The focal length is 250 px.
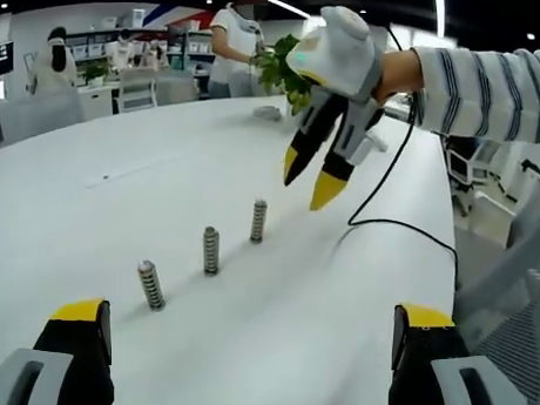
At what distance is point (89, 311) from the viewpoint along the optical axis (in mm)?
77

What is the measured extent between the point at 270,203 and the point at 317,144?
0.500 feet

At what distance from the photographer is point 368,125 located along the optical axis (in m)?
0.218

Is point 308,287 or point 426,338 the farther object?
point 308,287

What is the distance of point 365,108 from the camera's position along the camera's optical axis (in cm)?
21.1

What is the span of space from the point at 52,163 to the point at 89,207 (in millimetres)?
285

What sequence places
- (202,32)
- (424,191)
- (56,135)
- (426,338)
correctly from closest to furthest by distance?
(426,338), (424,191), (56,135), (202,32)

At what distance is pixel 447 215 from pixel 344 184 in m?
0.367

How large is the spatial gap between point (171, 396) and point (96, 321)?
0.392ft

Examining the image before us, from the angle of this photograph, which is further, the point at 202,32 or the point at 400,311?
the point at 202,32

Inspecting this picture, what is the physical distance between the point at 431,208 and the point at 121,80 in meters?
3.054

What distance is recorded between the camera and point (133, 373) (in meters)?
0.143

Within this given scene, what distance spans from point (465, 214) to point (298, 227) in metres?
2.749

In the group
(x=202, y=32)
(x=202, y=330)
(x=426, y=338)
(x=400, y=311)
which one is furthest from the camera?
(x=202, y=32)

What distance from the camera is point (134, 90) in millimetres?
2371

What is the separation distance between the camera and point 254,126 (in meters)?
0.829

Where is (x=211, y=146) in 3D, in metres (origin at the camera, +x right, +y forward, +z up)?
(-0.146, 0.603, 0.142)

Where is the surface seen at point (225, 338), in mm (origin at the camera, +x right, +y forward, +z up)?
(-37, 194, -121)

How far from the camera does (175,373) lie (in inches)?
6.07

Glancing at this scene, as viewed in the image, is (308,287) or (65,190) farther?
(65,190)

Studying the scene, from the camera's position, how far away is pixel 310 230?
1.150ft

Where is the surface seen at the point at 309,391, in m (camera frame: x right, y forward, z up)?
(0.034, 0.156, -0.153)

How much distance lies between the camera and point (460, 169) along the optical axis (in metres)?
1.901
